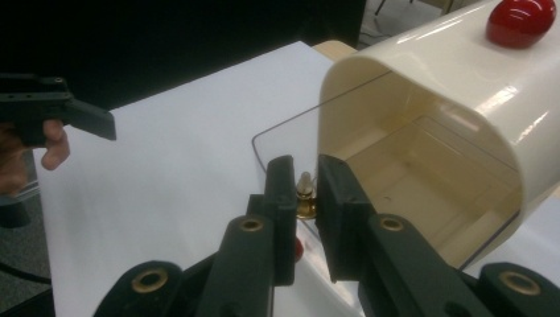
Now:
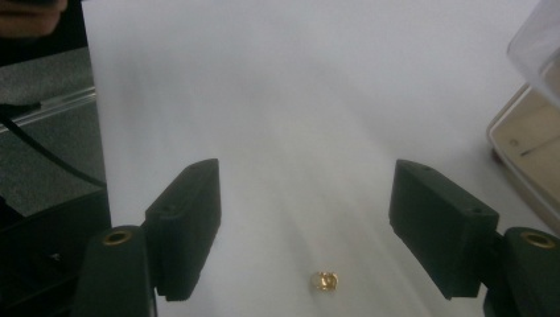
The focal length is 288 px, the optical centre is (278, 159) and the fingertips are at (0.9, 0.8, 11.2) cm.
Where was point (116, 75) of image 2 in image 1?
[62, 200]
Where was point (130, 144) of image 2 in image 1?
[72, 255]
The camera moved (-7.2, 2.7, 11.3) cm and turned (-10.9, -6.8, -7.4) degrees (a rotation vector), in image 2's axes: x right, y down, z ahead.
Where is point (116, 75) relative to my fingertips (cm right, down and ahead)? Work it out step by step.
Match in image 1: (62, 200)
Lens distortion: small
Corrected for the turn = (62, 200) rotated by (10.9, 6.8, 7.4) degrees = (111, 120)
Disparity in y = 120 − 75 = 45 px
Pixels from centre = 120 − 159 = -39 px
Depth = (focal length × move down − pixels from centre × move ahead) / disparity = (288 × 2.7 − (-39) × 11.3) / 45 = (777.6 − (-440.7)) / 45 = 1218.3 / 45 = 27.1 cm
Right of the camera ≈ -15.4 cm
Down from the camera ≈ -7.9 cm
From the fingertips = (right, down, depth) − fingertips = (-15.4, -7.9, 27.1) − (0.9, 0.8, 11.2) = (-16.3, -8.7, 15.9) cm
If I closed now, would that point be between the fingertips? no
